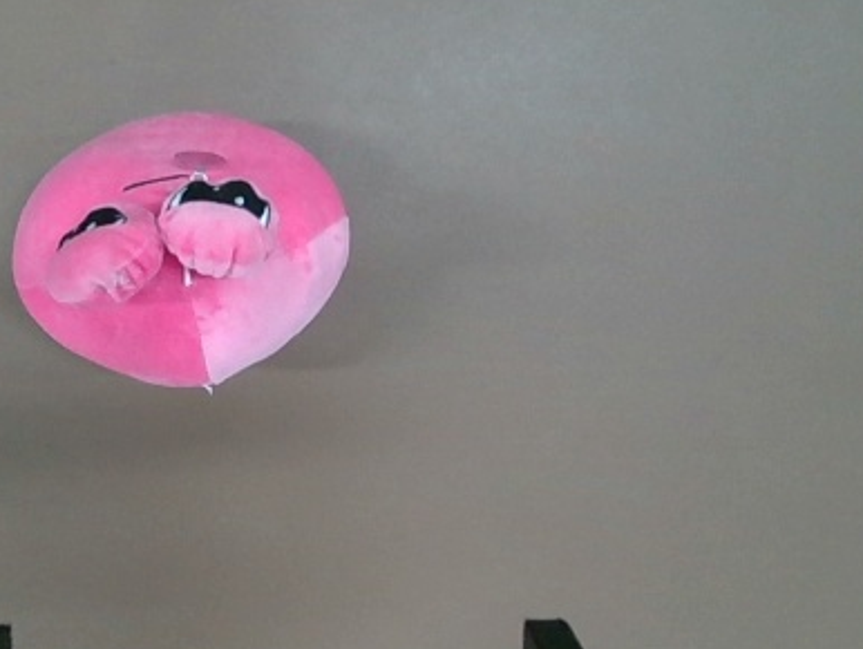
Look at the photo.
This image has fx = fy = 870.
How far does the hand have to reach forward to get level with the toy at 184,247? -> About 23.5 centimeters, forward only.
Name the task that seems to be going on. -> Picking up a plush toy
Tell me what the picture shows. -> A rounded pink plush item with two puffy pieces and black details lies on a plain grey-brown surface, with dark gripper tips at the bottom edge.
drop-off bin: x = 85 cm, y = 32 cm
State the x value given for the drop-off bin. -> The x value for the drop-off bin is 85 cm.
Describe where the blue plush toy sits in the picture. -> The plush toy is pink, not blue, and it sits on the left side of the picture.
